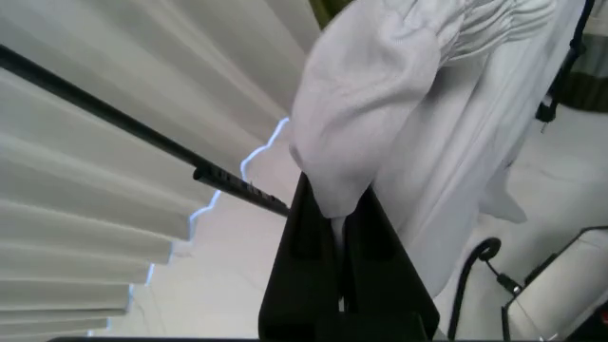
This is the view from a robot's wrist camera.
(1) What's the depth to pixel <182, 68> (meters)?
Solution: 1.07
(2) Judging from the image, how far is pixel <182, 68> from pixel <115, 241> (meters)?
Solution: 0.81
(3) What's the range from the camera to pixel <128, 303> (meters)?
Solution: 1.59
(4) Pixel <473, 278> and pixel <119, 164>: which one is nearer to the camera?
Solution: pixel <473, 278>
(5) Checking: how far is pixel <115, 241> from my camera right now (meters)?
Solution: 1.33
